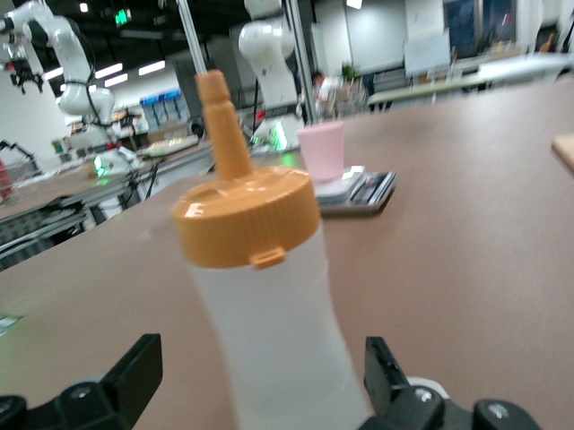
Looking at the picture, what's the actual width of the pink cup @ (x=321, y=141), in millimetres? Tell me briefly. Measured across, the pink cup @ (x=321, y=141) comes to 64 millimetres.
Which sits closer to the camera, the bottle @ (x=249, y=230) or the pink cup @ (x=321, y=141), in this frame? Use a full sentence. The bottle @ (x=249, y=230) and the pink cup @ (x=321, y=141) differ in depth, and the closer of them is the bottle.
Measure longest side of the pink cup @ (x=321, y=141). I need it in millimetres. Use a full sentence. Measured end to end, the pink cup @ (x=321, y=141) is approximately 90 millimetres.
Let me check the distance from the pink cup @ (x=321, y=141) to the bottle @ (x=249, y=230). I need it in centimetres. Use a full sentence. A straight line from the pink cup @ (x=321, y=141) to the bottle @ (x=249, y=230) would be 45.2 centimetres long.
